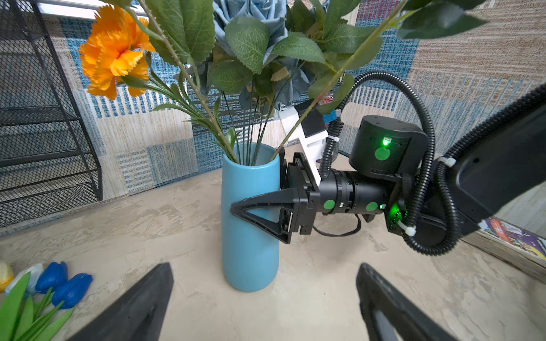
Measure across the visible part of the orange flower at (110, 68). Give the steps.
True size ≈ 7.1 cm
Edges: (97, 95), (135, 21)
Size in pixels = √((135 - 97)² + (95 - 21)²) = 83 px
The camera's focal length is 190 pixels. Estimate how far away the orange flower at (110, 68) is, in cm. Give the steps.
Depth = focal length · true size / size in pixels = 190 · 7.1 / 83 = 16.3 cm
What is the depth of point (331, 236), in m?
0.419
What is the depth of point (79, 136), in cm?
41.5
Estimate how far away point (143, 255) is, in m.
0.363
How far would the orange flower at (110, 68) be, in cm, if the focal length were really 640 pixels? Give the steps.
Depth = focal length · true size / size in pixels = 640 · 7.1 / 83 = 54.7 cm
